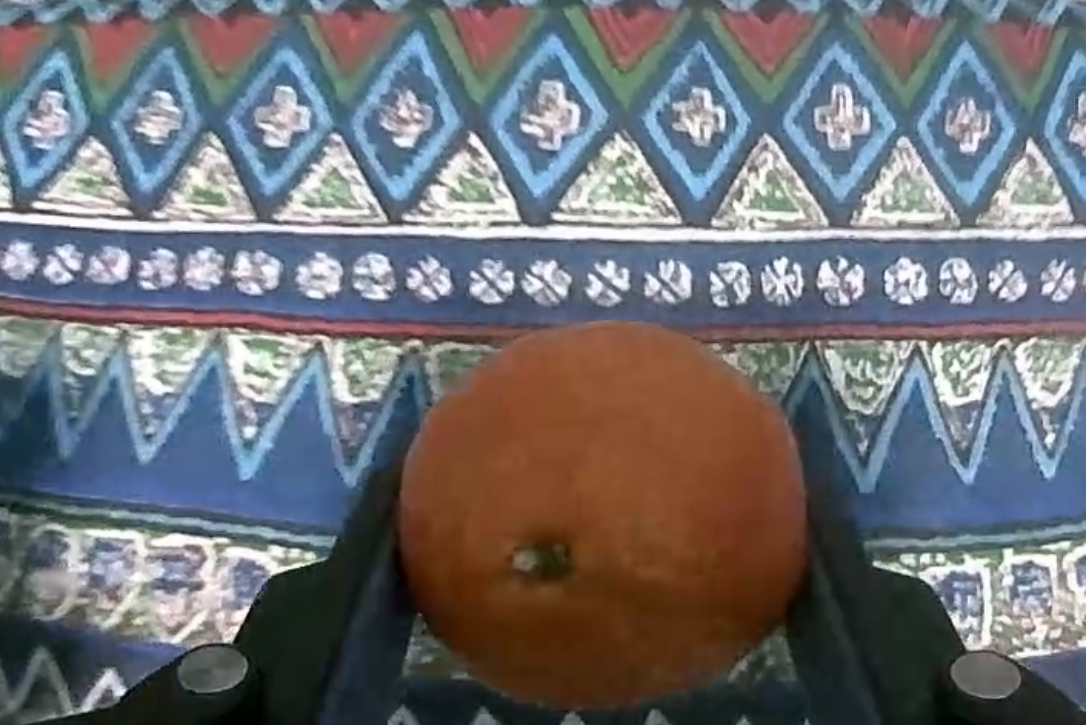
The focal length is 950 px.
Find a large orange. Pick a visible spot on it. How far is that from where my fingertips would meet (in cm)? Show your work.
Where the fingertips would meet: at (604, 519), depth ≈ 12.9 cm
Large orange: at (606, 501), depth ≈ 8.8 cm
Ahead = object depth - fingertip depth = 8.8 - 12.9 = -4.1 cm
Right of the fingertips ≈ 0.0 cm
Down from the fingertips ≈ -1.3 cm
Straight-line distance = √(ahead² + right² + down²) = √((-4.1)² + 0.0² + (-1.3)²) = 4.3 cm
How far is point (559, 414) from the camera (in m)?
0.096
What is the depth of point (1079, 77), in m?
0.236
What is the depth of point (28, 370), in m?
0.216
